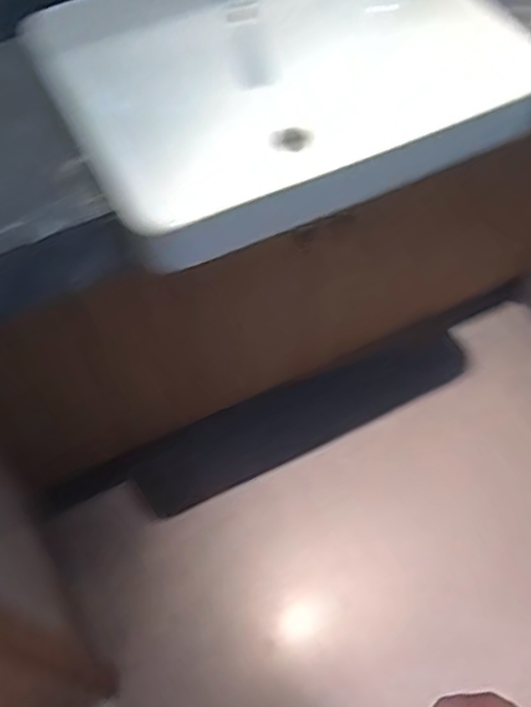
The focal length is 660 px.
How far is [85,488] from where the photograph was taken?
1.43 m

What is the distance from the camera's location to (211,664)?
1352mm

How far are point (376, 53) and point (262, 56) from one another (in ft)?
0.57

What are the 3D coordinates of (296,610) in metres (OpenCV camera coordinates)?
(0.067, 0.569, 1.431)

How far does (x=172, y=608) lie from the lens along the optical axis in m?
1.39

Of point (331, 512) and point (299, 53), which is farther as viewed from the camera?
point (331, 512)

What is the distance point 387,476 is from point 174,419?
53.2 cm

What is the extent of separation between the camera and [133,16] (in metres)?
0.98

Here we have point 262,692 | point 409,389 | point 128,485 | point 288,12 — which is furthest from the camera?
point 409,389

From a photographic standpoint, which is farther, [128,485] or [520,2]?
[128,485]

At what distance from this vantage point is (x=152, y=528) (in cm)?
146.7

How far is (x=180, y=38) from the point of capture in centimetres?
100.0

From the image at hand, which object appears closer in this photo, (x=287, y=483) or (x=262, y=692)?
(x=262, y=692)

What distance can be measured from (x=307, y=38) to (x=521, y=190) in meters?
0.60

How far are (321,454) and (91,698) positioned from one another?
0.73m

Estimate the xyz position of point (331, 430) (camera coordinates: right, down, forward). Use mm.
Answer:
(161, 194, 1625)

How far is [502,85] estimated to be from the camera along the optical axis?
3.076ft

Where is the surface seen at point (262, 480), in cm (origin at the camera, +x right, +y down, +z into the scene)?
(-0.9, 30.2, 155.1)

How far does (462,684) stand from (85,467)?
3.064 ft

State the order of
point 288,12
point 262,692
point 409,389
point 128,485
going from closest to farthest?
1. point 288,12
2. point 262,692
3. point 128,485
4. point 409,389

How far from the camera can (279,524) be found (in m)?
1.51

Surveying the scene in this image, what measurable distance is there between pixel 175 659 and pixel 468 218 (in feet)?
3.73

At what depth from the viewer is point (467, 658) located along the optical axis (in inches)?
55.93
